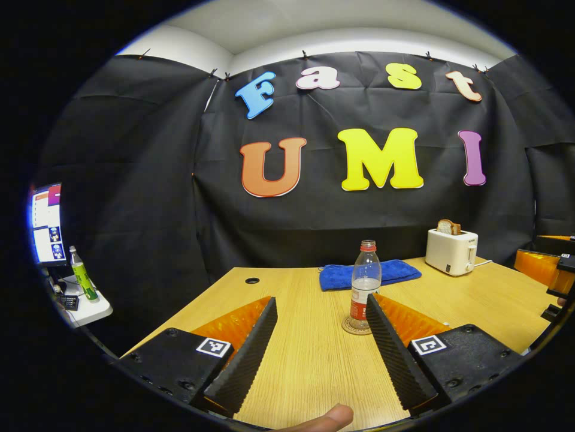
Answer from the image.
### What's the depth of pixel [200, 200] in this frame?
Around 80.3 cm.

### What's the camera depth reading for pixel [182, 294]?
It's about 68.6 cm away.

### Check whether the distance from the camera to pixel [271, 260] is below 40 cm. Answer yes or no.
no

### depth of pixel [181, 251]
71.7 cm, roughly.

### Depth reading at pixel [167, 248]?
Looks like 66.7 cm.

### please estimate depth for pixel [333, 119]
68.1 cm or so.

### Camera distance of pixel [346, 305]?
About 39.8 cm from the camera.

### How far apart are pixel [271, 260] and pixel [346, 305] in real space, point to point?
Roughly 42.1 cm in a straight line.

